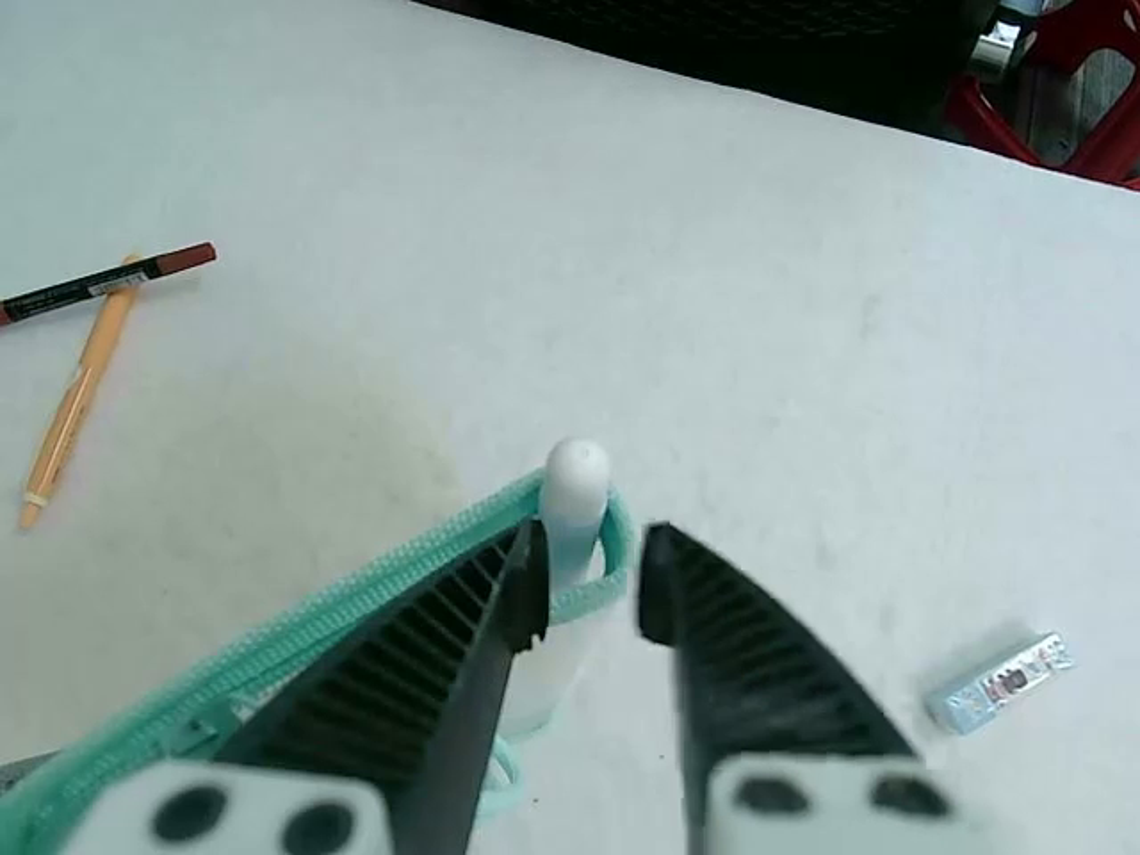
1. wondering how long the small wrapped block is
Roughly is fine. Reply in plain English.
The overall length of the small wrapped block works out to 7 cm.
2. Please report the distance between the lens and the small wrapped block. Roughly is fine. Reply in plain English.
Along the camera's viewing axis, the small wrapped block is 34 cm out.
